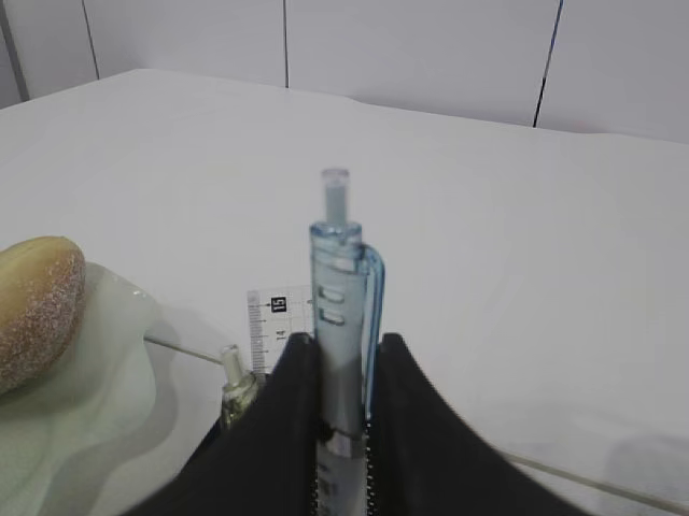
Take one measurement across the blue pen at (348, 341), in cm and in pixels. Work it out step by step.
Physical span ≈ 1.2 cm
Opposite edges: (319, 342), (377, 341)
Span in pixels = √((377 - 319)² + (342 - 341)²) = 58 px
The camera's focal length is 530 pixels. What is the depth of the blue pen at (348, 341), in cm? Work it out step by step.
Depth = focal length × physical span / span in pixels = 530 × 1.2 / 58 = 11.0 cm
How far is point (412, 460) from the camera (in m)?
0.071
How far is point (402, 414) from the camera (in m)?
0.083
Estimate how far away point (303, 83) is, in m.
0.910
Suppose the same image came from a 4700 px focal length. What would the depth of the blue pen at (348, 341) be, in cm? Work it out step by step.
Depth = focal length × physical span / span in pixels = 4700 × 1.2 / 58 = 97.2 cm
